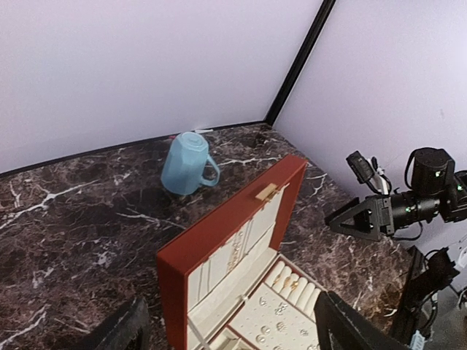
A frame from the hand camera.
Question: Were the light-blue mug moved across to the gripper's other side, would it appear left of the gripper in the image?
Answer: No.

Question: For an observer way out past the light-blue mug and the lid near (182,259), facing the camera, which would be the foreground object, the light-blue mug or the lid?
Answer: The light-blue mug.

